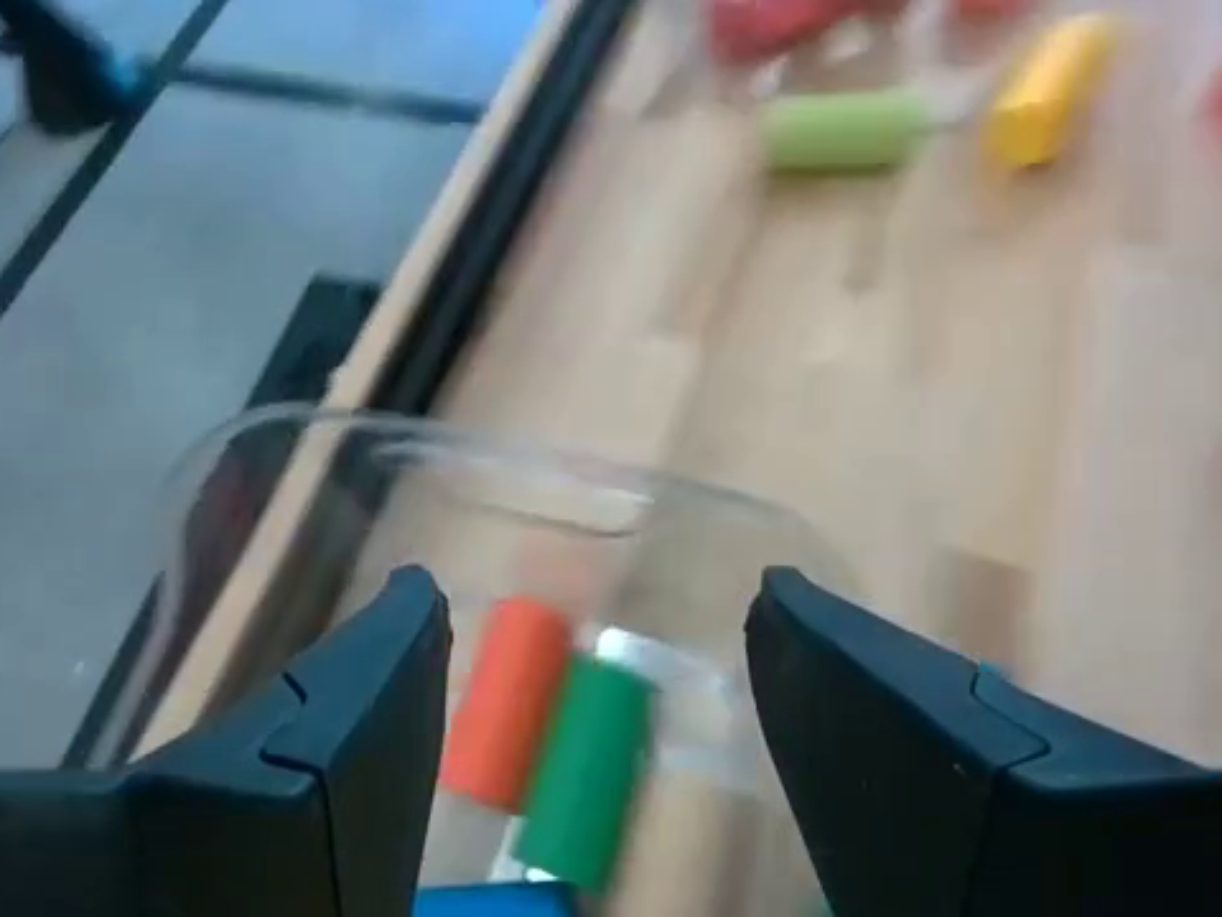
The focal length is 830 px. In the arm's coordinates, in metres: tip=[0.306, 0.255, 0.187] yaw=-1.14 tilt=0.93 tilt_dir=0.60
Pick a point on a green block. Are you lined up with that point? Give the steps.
Green block: at (589, 747)
Spot straight below the gripper: (672, 804)
Gap right in the image ≈ -0.022 m
Gap up in the image ≈ 0.017 m
Image right, in the arm's axes = (cos(yaw), sin(yaw)) = (cos(-1.14), sin(-1.14)) = (0.418, -0.909)
Image up, in the arm's axes = (-sin(yaw), cos(yaw)) = (0.909, 0.418)
Move = gap right × image right + gap up × image up = -0.022 × (0.418, -0.909) + 0.017 × (0.909, 0.418) = (0.006, 0.027) m
New position = tip + move = (0.306, 0.255) + (0.006, 0.027) = (0.312, 0.282) m
Distance to move = √(0.006² + 0.027²) = 0.028 m
Lined up (within 0.02 m)? 0.028 ≥ 0.02, so no
